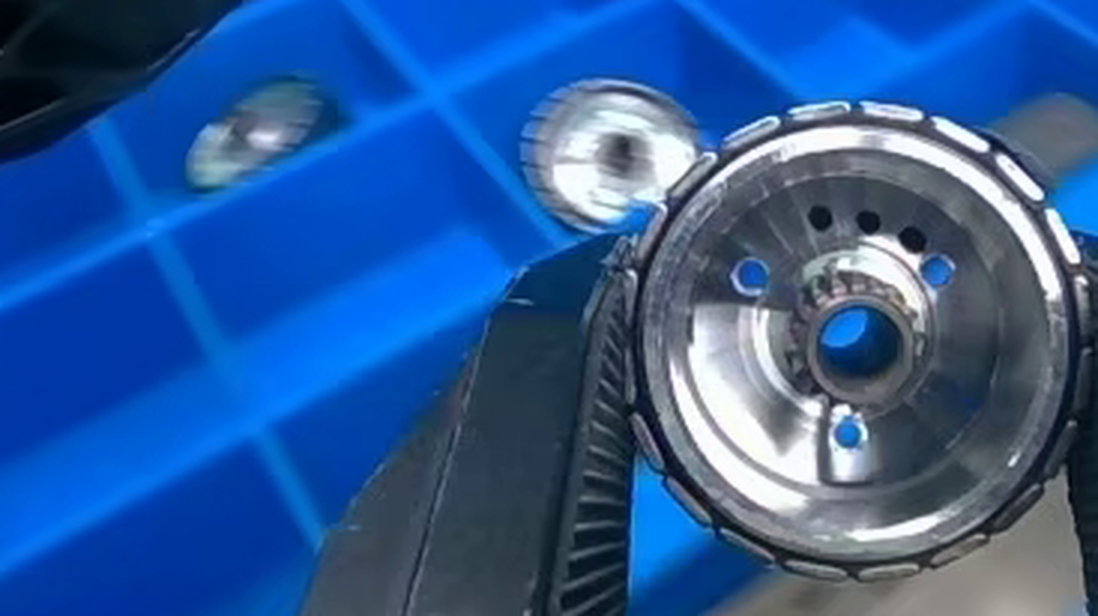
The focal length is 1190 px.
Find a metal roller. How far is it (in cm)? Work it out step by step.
Position in the image: (851, 333)
Edge pixels: (861, 106), (861, 575)
Apparent size = 575 - 106 = 469 px
Real size ≈ 3.5 cm
Depth = focal length * real size / apparent size = 1190 * 3.5 / 469 = 8.9 cm
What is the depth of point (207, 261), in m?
0.21
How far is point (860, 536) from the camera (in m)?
0.09
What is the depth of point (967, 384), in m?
0.09
